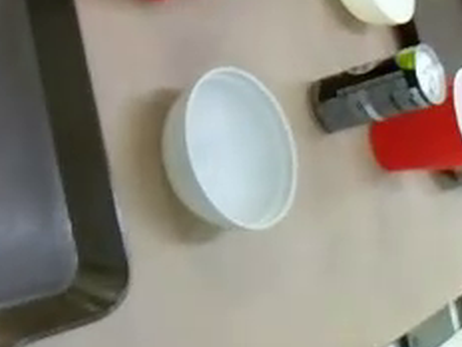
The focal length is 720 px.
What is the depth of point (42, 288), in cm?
41.4
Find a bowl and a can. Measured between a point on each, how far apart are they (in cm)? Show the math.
Bowl: at (231, 162), depth ~ 52.5 cm
Can: at (403, 82), depth ~ 55.4 cm
Difference across the image ~ 15.2 cm
Depth difference = 55.4 - 52.5 = 2.9 cm
Distance = sqrt(difference across the image**2 + depth difference**2) = sqrt(15.2**2 + 2.9**2) = 15.5 cm
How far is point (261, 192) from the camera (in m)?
0.53
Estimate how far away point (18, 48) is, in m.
0.43
